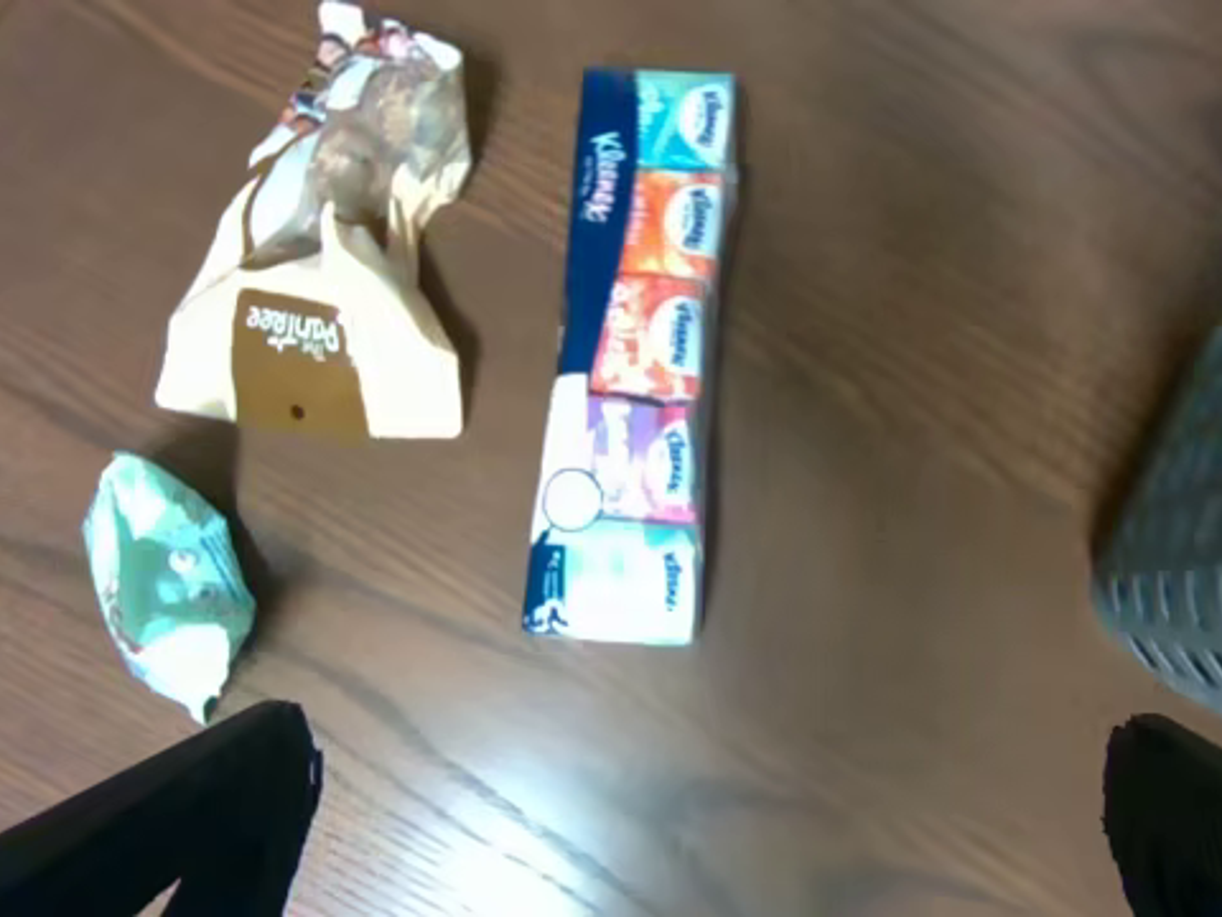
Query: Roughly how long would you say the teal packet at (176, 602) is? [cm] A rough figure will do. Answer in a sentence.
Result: It's 11 centimetres long.
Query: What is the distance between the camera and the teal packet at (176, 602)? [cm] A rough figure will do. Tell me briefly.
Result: Looks like 36 centimetres.
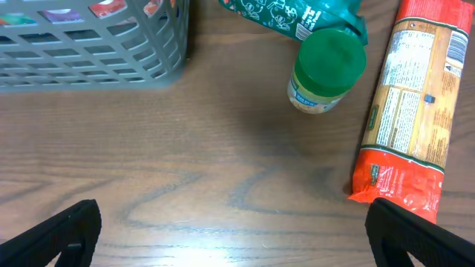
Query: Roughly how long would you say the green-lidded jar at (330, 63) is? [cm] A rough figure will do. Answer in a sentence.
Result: It's 9 centimetres long.
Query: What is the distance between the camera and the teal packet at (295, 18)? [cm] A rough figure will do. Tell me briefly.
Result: Looks like 28 centimetres.
